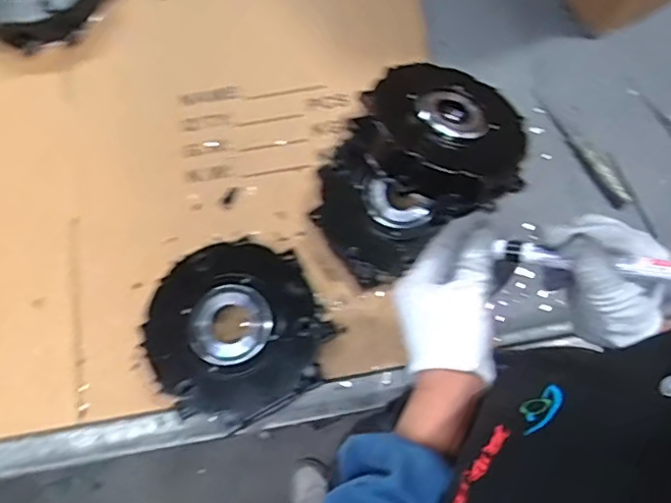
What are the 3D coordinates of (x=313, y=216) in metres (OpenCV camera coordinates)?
(-0.024, -0.038, 0.661)

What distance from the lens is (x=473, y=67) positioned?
0.70 metres

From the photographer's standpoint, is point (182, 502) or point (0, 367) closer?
point (0, 367)

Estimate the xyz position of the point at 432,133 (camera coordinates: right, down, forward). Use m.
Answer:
(0.095, -0.115, 0.584)

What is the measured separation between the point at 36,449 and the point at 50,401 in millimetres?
48

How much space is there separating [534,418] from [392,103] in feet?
1.33

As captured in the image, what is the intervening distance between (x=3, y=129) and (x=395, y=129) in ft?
1.61

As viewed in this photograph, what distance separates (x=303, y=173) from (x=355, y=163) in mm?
90

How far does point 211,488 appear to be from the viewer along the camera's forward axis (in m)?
1.33

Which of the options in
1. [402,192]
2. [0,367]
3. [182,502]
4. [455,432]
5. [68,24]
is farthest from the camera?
[182,502]

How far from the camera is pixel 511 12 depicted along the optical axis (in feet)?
2.77

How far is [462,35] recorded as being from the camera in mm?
891

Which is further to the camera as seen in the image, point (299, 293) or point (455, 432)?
point (299, 293)

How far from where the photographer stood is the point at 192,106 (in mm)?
721

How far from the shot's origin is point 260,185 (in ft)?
2.28

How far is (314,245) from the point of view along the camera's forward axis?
658mm

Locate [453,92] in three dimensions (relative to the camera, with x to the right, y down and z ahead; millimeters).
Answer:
(125, -169, 631)

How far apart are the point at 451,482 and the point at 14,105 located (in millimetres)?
688

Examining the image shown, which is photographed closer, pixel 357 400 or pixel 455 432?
pixel 455 432

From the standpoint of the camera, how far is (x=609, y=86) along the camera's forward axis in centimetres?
71.4

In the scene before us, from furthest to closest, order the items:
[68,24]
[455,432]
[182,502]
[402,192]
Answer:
[182,502] > [68,24] > [402,192] > [455,432]

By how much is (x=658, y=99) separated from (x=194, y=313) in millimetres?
596

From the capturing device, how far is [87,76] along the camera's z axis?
75.9 cm
